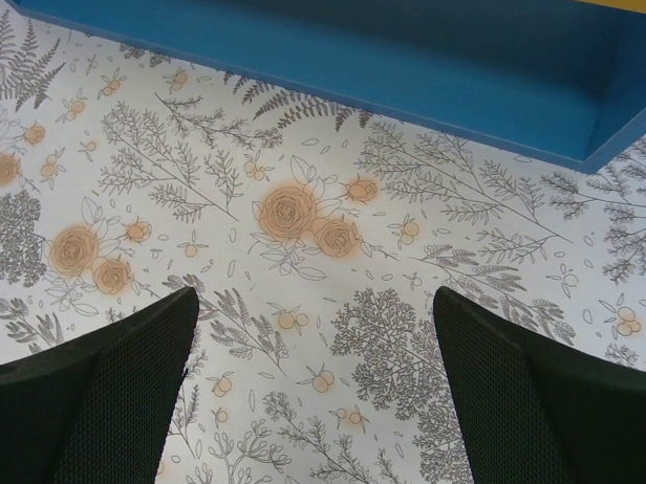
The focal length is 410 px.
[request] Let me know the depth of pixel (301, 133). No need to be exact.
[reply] approximately 0.32 metres
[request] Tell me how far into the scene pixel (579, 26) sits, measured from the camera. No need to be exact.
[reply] approximately 0.29 metres
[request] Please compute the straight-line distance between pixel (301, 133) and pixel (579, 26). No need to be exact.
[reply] approximately 0.21 metres
